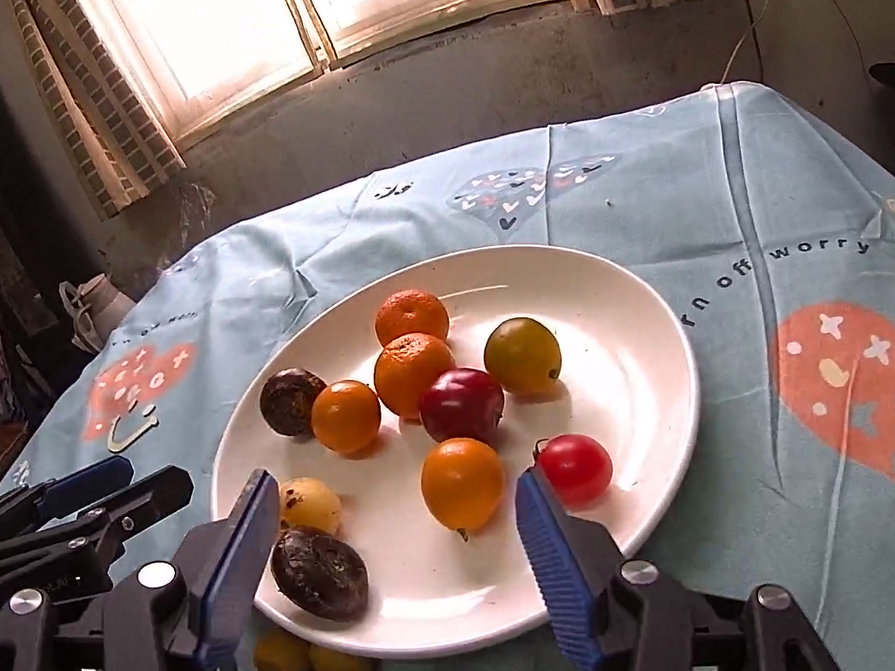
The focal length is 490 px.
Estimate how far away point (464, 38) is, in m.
0.837
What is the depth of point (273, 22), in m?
0.891
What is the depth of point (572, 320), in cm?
26.4
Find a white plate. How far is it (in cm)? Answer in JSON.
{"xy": [445, 593], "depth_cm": 18.3}
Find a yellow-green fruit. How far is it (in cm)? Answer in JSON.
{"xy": [282, 657], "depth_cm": 17.3}
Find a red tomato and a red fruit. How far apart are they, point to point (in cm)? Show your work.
Red tomato: pixel (576, 465), depth ≈ 17.7 cm
Red fruit: pixel (462, 404), depth ≈ 21.8 cm
Offset across the image ≈ 4.5 cm
Depth offset = 21.8 − 17.7 = 4.1 cm
Total distance = √(offset across the image² + depth offset²) = √(4.5² + 4.1²) = 6.1 cm
